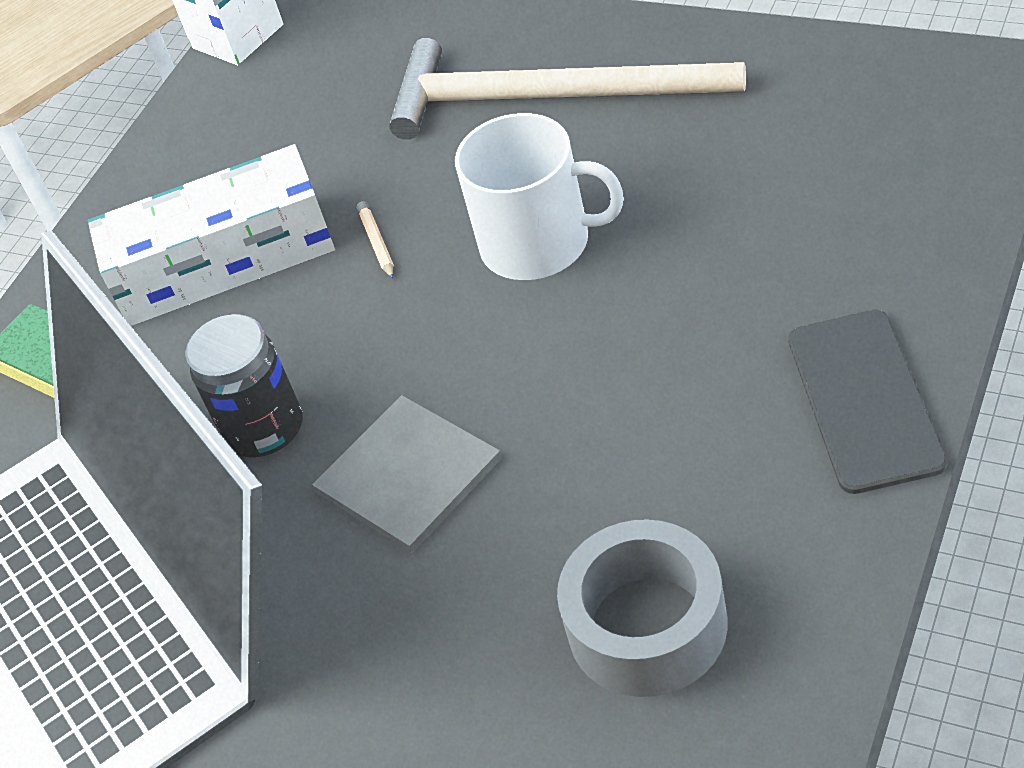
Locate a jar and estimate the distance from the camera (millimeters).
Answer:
[244, 385], 1223 millimeters

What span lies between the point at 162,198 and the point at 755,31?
55.0cm

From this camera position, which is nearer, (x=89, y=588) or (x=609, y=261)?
(x=89, y=588)

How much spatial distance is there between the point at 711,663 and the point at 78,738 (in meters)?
0.433

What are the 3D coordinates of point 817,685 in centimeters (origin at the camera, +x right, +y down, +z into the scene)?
(19.7, 19.4, 107.5)

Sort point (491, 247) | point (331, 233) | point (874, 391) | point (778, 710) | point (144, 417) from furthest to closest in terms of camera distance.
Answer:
1. point (331, 233)
2. point (491, 247)
3. point (874, 391)
4. point (144, 417)
5. point (778, 710)

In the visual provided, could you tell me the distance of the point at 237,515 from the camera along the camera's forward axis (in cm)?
104.5

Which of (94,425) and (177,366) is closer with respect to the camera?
(94,425)

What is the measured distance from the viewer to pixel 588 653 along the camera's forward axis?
1.077 m

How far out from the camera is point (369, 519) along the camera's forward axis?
121.7 centimetres

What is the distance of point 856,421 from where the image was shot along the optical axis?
1.195 m

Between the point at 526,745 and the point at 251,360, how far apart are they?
1.138ft

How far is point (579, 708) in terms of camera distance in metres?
1.096

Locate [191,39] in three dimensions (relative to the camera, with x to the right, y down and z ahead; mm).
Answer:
(-315, -338, 1638)

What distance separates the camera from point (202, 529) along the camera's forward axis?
1.106 metres

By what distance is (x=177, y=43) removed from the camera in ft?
9.962

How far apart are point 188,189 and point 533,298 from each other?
0.312 metres

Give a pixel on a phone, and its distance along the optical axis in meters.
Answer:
(866, 402), 1.204 meters

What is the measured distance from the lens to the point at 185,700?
1.141m
